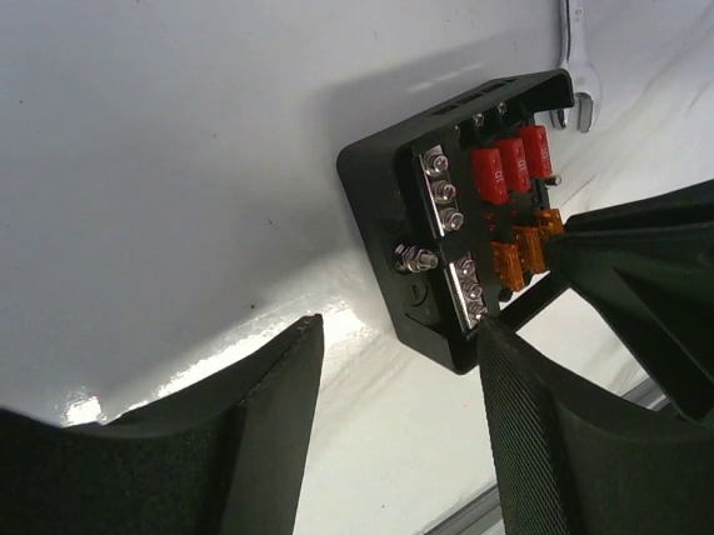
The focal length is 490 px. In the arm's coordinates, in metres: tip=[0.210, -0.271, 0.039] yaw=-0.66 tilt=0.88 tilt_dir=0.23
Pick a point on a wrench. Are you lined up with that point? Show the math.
Wrench: pixel (577, 60)
Spot straight below the gripper: (328, 295)
Gap right in the picture ≈ 0.130 m
Gap up in the picture ≈ 0.091 m
Picture right, in the arm's axes = (cos(yaw), sin(yaw)) = (cos(-0.66), sin(-0.66)) = (0.790, -0.613)
Picture up, in the arm's axes = (-sin(yaw), cos(yaw)) = (0.613, 0.790)
Move = gap right · picture right + gap up · picture up = 0.130 · (0.790, -0.613) + 0.091 · (0.613, 0.790) = (0.158, -0.008) m
Target = tip + move = (0.210, -0.271) + (0.158, -0.008) = (0.368, -0.279) m
Length of the move = √(0.158² + (-0.008)²) = 0.158 m
Lined up (within 0.02 m)? 0.158 ≥ 0.02, so no
